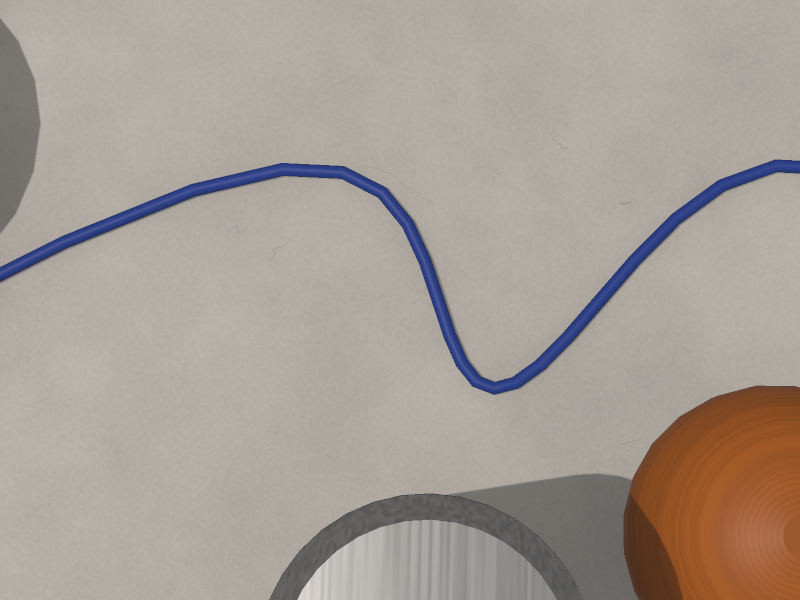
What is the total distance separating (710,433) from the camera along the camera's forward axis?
351 millimetres

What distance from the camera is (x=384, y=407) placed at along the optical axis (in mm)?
399

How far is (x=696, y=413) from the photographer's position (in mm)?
361

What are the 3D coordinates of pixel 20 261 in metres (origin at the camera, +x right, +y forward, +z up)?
(-0.089, 0.400, 0.009)

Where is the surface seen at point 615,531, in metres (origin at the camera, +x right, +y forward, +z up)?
(0.050, 0.395, -0.054)

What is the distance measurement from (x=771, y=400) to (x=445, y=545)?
0.383ft

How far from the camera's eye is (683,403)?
1.309 feet

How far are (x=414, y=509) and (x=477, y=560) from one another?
0.01 meters

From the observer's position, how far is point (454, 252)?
40.4 centimetres

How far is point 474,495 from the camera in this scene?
1.300 feet

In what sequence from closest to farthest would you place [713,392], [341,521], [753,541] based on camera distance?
[341,521] → [753,541] → [713,392]

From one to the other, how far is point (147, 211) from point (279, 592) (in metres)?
0.16

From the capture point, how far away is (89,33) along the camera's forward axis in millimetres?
410

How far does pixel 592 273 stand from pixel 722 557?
0.09 m

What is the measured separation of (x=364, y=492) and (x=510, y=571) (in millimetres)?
137

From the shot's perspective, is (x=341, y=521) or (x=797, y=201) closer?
(x=341, y=521)

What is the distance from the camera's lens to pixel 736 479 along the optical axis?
341 mm

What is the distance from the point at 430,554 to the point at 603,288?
0.15 meters

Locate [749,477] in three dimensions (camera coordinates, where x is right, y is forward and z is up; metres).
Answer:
(0.070, 0.341, -0.036)

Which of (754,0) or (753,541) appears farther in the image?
(754,0)

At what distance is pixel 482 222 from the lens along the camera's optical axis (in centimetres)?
40.4

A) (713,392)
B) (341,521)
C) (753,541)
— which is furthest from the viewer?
(713,392)
